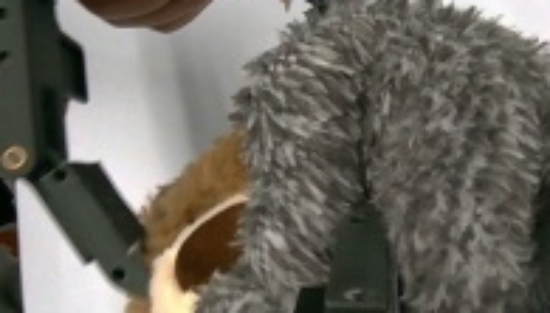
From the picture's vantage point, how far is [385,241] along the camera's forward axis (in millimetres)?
88

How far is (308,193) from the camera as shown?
0.342ft

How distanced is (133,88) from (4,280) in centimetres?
14.2

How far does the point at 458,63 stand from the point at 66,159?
0.325 feet

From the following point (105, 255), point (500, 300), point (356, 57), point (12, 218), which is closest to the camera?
point (500, 300)

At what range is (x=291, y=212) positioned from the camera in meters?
0.102

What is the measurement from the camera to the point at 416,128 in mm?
98

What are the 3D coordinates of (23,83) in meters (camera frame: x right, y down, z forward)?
(-0.057, -0.017, 0.156)

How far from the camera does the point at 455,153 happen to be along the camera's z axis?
0.293ft

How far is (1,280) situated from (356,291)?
0.337m

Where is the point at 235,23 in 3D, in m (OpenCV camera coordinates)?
(-0.018, -0.066, 0.323)

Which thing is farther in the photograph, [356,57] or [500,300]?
[356,57]

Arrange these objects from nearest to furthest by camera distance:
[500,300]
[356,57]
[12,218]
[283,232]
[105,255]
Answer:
[500,300]
[283,232]
[356,57]
[105,255]
[12,218]

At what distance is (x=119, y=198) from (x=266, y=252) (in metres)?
0.075

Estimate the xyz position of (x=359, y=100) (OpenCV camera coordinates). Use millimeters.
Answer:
(17, -11, 119)

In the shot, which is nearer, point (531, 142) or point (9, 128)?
point (531, 142)

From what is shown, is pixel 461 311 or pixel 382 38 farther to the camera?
pixel 382 38

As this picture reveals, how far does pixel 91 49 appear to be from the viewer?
339 mm

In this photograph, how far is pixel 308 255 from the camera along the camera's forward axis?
97 mm

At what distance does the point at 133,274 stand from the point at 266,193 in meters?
0.058

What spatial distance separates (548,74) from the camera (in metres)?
0.113

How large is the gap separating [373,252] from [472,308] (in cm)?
1.8

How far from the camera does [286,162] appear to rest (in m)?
0.111
